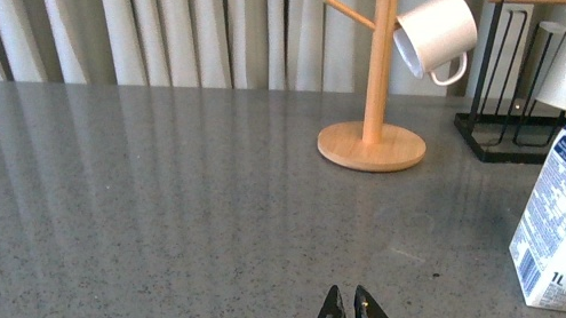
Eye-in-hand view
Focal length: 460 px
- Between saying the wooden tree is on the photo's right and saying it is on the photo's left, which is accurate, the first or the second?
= the first
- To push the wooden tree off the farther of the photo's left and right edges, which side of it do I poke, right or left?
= right
